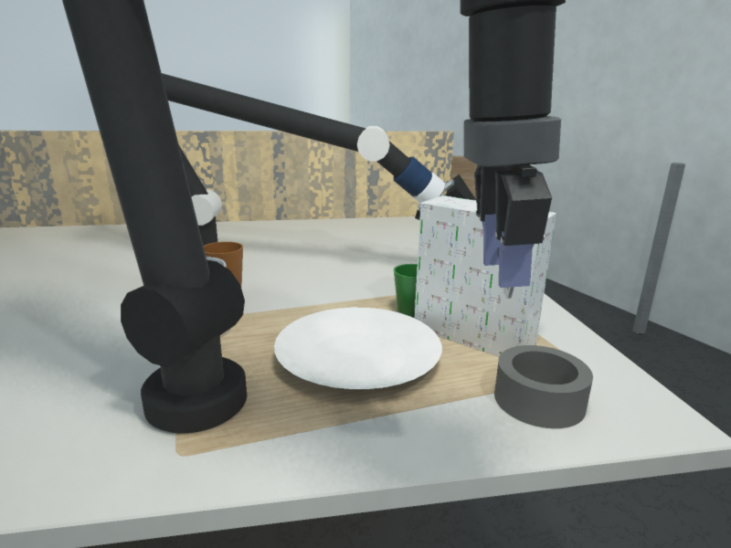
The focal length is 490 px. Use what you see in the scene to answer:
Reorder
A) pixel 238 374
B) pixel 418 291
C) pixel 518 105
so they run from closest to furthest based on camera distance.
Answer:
pixel 518 105
pixel 238 374
pixel 418 291

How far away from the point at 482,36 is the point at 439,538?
1.40m

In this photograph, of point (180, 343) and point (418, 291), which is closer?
point (180, 343)

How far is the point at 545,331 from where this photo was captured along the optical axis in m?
0.79

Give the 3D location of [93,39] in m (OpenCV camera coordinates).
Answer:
(-0.242, -0.209, 0.440)

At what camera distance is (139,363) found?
681 mm

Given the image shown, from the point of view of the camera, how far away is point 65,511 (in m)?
0.44

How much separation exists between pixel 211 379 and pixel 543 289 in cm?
46.1

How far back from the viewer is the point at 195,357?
53.8 cm

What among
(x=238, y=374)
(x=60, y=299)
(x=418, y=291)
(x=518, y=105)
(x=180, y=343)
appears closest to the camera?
(x=518, y=105)

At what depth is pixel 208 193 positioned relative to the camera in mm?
944

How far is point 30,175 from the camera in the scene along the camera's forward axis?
1.27 metres

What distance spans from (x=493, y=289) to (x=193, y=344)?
40.0cm

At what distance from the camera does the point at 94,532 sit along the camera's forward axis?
1.434 ft

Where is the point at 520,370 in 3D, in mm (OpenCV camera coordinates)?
(199, 124, 636)

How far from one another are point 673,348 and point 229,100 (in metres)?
2.47

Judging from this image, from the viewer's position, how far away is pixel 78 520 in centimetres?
43.5

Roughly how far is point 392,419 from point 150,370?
33.6 cm

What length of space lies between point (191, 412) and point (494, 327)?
0.41 m

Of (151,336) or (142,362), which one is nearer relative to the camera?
(151,336)

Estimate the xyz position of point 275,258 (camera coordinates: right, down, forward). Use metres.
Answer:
(-0.202, -0.036, 1.107)

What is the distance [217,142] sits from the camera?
1320mm

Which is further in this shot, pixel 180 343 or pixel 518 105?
pixel 180 343
